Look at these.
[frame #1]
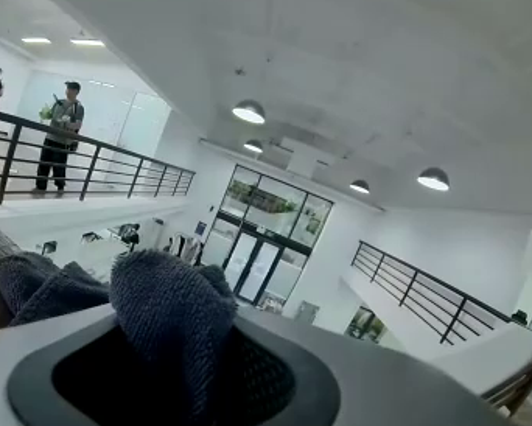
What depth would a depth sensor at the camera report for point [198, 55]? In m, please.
3.67
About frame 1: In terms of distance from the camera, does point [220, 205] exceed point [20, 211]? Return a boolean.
true
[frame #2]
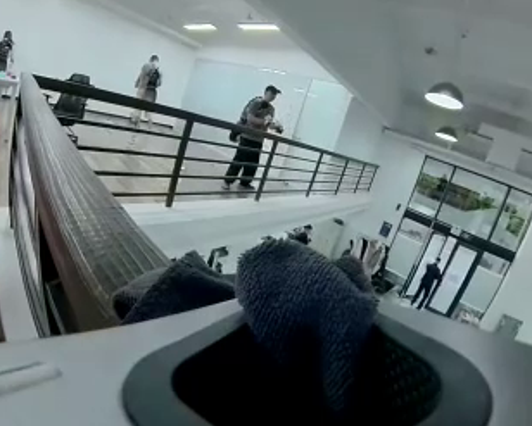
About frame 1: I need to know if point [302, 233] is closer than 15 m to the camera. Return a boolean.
true
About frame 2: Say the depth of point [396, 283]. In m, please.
6.86
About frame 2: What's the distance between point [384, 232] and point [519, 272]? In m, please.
3.83
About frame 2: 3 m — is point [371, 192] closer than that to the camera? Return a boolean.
false
